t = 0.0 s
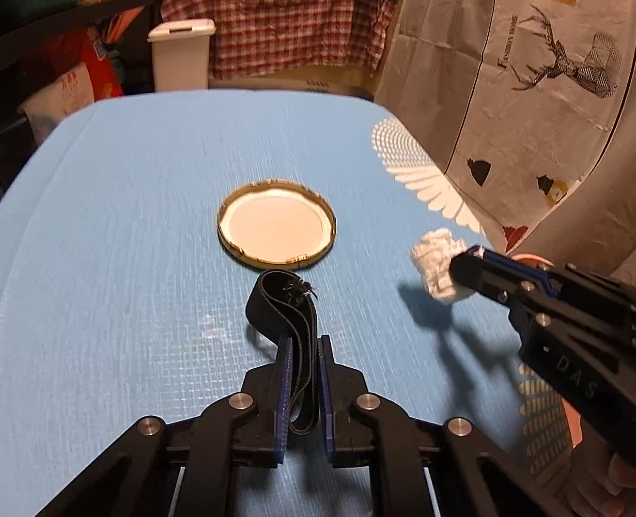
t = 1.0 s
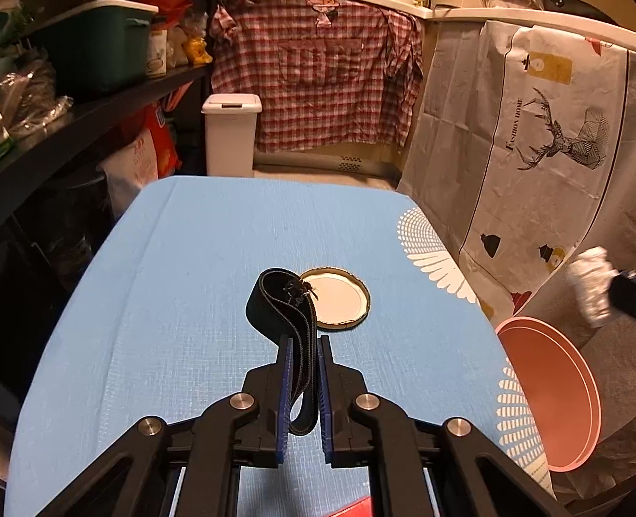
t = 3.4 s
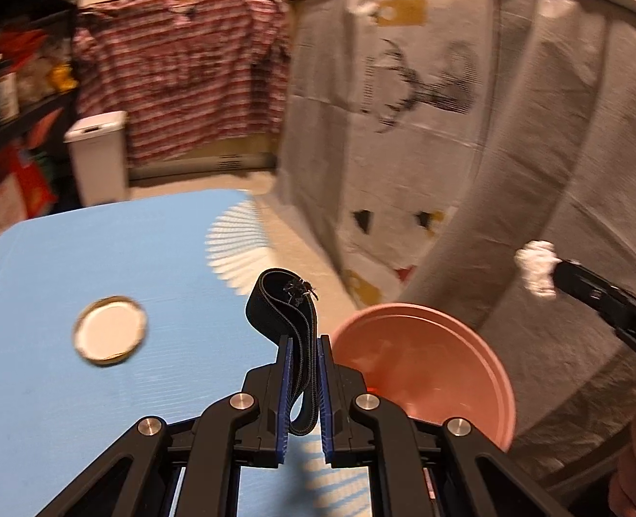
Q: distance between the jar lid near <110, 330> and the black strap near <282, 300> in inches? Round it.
About 8 in

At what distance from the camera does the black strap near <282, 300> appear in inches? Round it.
About 5 in

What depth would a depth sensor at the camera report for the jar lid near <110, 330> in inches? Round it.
About 9 in

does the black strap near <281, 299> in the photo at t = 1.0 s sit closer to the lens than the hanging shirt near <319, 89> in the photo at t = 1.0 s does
Yep

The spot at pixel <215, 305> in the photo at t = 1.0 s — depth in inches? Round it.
About 10 in

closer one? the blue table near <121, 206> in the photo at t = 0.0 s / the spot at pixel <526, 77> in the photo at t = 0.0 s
The blue table near <121, 206> in the photo at t = 0.0 s

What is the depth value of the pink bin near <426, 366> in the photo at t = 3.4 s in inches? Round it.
About 16 in

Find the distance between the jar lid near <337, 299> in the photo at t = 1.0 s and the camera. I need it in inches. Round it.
About 12 in

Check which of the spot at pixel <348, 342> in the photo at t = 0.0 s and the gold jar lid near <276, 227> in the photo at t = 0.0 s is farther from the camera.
The gold jar lid near <276, 227> in the photo at t = 0.0 s

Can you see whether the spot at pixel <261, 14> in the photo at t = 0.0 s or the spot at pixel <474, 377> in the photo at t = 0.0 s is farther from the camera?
The spot at pixel <261, 14> in the photo at t = 0.0 s

